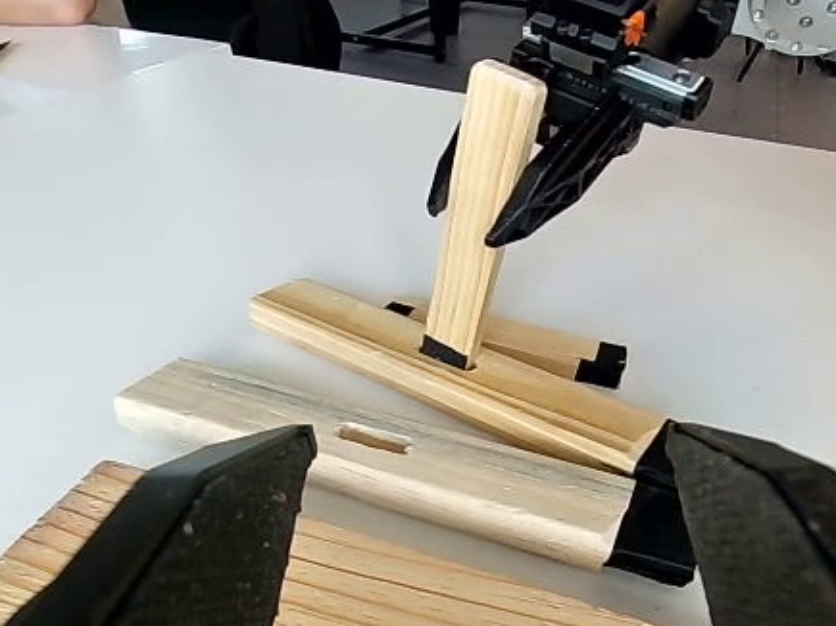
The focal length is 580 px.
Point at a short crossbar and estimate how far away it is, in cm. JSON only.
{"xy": [475, 189], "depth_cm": 22.9}
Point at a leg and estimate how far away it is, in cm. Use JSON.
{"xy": [494, 398], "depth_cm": 25.5}
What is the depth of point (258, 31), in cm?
113.7
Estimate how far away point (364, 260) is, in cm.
36.8
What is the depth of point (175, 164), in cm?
45.6
